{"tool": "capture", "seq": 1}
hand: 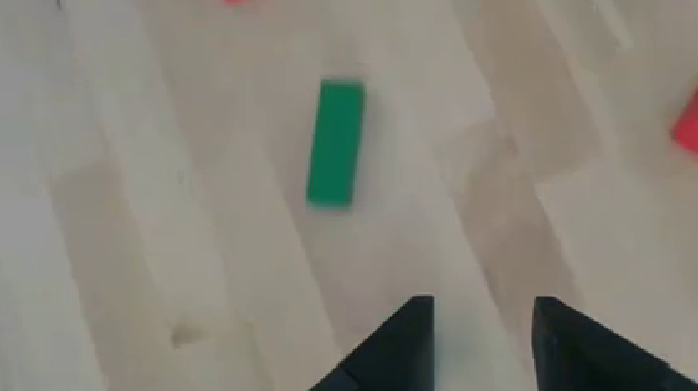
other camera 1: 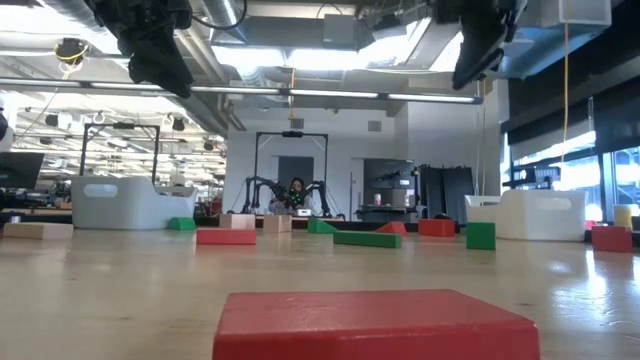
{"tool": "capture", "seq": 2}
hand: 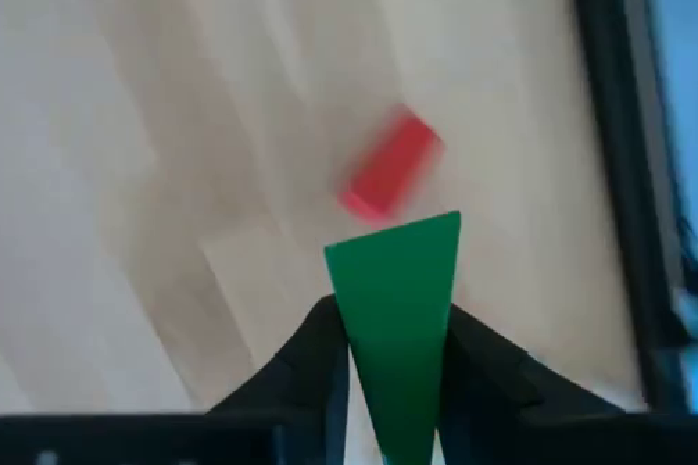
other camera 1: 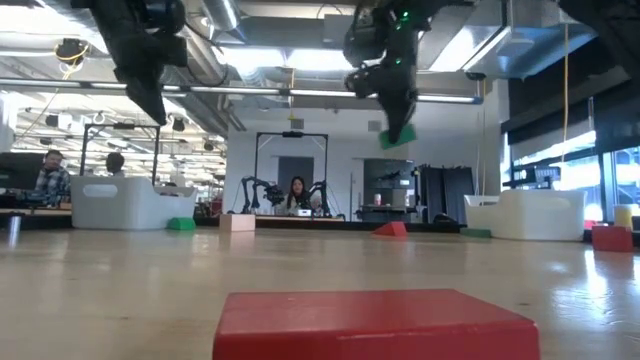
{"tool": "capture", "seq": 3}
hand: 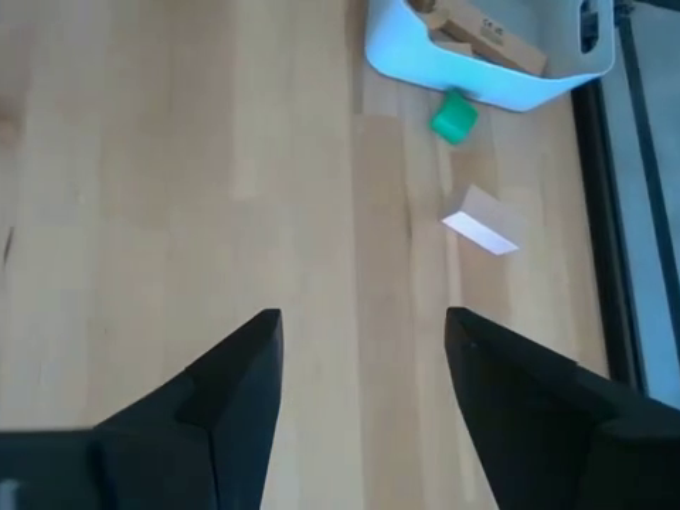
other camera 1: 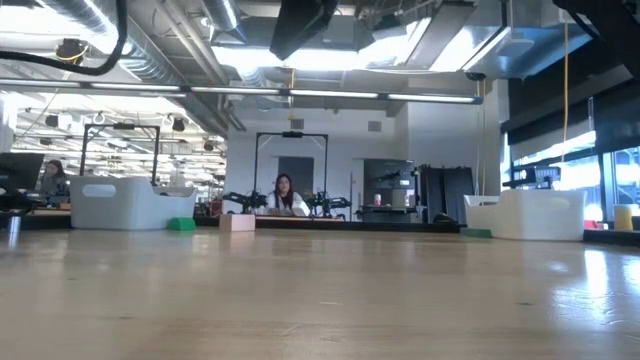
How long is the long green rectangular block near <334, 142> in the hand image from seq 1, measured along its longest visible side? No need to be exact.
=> roughly 3 in
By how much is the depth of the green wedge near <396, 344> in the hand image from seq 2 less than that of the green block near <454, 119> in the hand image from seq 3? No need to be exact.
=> 12 in
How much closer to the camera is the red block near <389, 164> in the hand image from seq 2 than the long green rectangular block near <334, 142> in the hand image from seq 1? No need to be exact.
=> 3 in
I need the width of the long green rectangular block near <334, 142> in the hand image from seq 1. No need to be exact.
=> roughly 1 in
